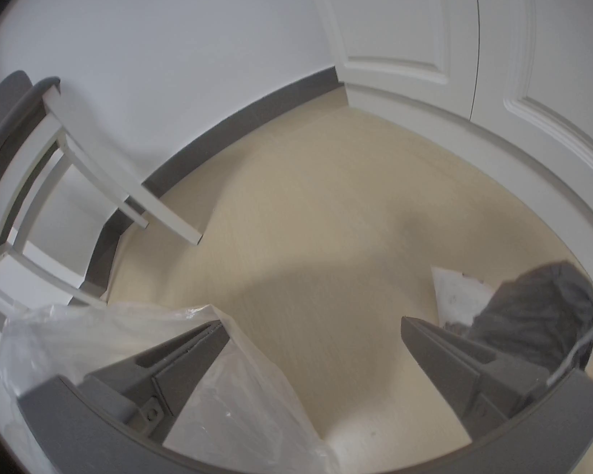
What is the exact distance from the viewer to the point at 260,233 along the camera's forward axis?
0.345 metres

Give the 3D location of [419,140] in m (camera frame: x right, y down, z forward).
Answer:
(0.263, -0.208, 0.322)

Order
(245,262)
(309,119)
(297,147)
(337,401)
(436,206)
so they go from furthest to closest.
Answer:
(309,119)
(297,147)
(245,262)
(436,206)
(337,401)

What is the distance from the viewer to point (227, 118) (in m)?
0.574

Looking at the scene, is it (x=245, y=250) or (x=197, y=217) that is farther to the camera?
(x=197, y=217)

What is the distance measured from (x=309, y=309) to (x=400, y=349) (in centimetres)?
12.3

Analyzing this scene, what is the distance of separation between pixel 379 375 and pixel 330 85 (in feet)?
2.866

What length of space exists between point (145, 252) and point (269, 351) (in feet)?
1.695

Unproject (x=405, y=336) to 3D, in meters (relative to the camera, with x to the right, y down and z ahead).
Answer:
(0.059, 0.055, 0.085)

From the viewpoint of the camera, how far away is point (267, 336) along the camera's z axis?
242 mm

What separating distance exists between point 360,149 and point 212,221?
0.376m

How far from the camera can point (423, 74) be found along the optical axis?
20.6cm

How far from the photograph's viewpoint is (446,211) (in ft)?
0.753

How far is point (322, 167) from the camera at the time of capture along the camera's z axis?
38.1cm

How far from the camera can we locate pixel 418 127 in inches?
12.40

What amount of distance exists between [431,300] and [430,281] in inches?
0.98

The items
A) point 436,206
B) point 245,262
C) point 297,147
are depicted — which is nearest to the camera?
point 436,206

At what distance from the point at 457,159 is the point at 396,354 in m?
0.353

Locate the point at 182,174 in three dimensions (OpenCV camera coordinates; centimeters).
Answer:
(-44.5, -23.6, 64.2)

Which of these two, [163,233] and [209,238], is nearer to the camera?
[209,238]

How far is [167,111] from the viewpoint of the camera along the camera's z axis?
0.473 meters

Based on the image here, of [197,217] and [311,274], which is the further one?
[197,217]

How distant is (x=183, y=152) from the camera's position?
0.591 metres
